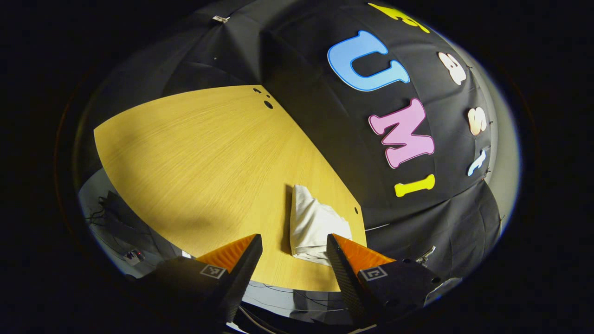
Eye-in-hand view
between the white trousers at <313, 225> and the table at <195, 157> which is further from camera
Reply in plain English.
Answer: I think the white trousers.
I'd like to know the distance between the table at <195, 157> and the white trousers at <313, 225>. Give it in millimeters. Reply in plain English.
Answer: ~287 millimeters
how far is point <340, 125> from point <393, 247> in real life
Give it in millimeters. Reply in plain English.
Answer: My estimate is 1121 millimeters.
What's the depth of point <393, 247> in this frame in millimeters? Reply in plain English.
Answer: Close to 843 millimeters.
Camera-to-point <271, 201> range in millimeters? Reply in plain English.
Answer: Approximately 346 millimeters.
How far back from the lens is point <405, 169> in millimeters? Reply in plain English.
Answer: Looks like 691 millimeters.
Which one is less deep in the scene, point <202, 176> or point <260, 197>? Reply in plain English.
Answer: point <202, 176>
